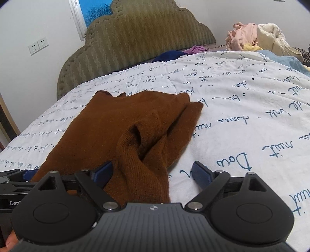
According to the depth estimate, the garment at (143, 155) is 5.3 inches from the camera.
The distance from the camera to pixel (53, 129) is 13.6 inches.
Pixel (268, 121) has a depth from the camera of 5.9 inches.
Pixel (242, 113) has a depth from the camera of 7.1 inches.
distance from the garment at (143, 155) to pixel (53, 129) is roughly 13.7 inches
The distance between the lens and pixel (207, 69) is 16.2 inches.
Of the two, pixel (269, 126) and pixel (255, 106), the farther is pixel (255, 106).
